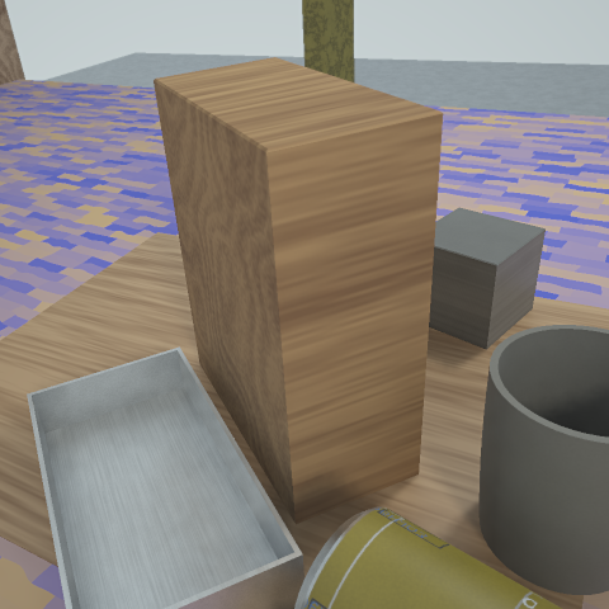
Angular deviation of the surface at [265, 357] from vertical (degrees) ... 0
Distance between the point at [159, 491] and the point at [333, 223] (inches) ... 5.7
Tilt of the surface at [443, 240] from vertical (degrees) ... 89
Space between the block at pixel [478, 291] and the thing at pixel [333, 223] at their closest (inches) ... 2.5
